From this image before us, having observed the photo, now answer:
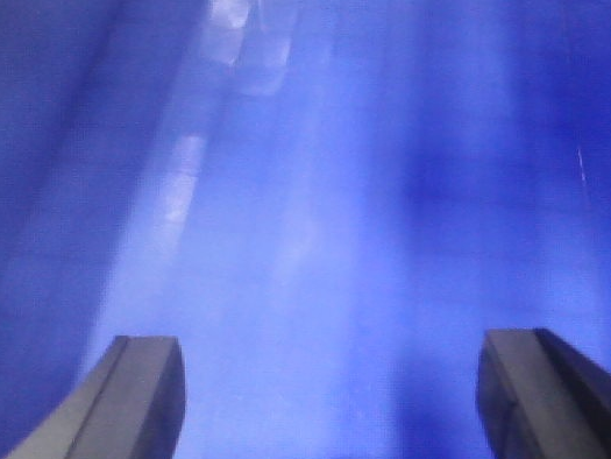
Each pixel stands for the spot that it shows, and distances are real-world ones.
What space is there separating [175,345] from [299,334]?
0.602ft

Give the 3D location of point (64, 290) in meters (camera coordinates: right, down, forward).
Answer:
(-0.123, 0.031, 0.303)

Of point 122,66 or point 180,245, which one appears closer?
point 180,245

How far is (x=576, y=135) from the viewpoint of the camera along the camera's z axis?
0.344 m

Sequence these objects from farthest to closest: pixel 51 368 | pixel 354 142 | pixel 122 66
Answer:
pixel 122 66
pixel 354 142
pixel 51 368

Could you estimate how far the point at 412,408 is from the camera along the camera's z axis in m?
0.268

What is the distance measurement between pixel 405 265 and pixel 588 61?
0.174 meters

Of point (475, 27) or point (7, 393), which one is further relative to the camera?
point (475, 27)

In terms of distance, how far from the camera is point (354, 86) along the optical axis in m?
0.370

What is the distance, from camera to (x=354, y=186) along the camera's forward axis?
1.089 feet

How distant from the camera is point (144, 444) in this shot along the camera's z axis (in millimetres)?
89

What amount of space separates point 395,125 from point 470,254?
0.097 m

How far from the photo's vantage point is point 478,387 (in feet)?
0.364

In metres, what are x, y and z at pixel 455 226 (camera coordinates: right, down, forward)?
(0.083, -0.002, 0.317)

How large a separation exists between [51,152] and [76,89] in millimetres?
45

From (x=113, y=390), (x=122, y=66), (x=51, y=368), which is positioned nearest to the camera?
(x=113, y=390)

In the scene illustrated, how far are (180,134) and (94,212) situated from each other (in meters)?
0.069

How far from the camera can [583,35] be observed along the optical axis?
13.96 inches

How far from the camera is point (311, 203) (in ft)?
1.074

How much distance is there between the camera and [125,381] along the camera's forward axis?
9.8 centimetres

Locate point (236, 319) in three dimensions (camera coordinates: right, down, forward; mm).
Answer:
(-34, 45, 293)

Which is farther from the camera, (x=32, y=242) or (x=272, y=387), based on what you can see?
(x=32, y=242)

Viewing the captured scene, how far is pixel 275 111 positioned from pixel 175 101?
0.063 metres
